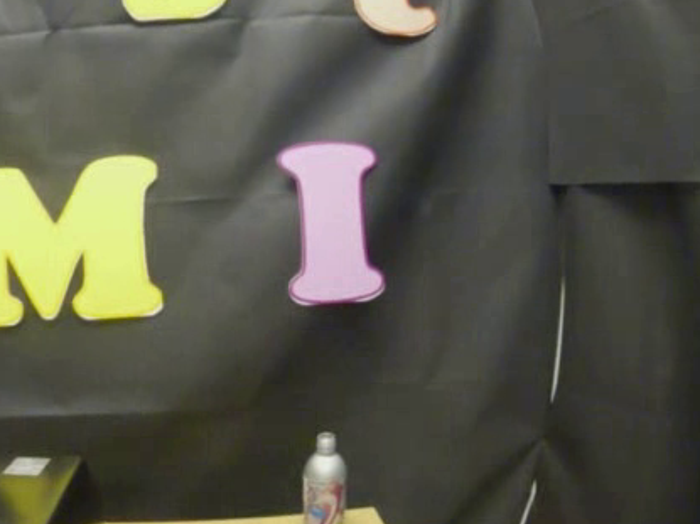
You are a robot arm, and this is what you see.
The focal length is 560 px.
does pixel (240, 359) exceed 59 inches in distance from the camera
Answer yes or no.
no
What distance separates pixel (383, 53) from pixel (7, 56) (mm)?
~677 millimeters
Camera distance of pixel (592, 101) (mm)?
~893 millimeters
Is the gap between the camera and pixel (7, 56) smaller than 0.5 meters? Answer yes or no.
no
